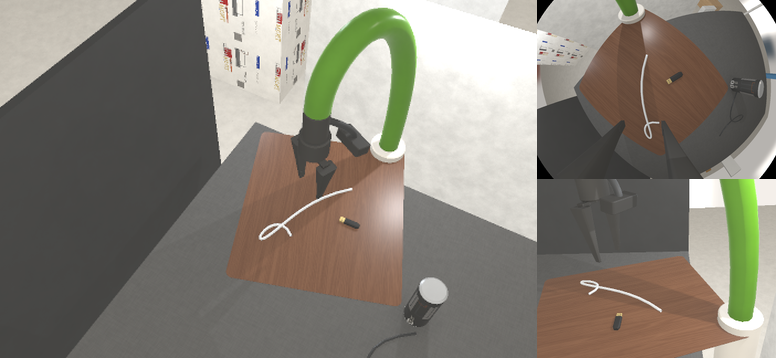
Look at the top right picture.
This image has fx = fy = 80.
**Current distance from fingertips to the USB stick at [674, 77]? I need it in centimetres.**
14.8

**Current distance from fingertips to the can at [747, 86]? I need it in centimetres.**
30.4

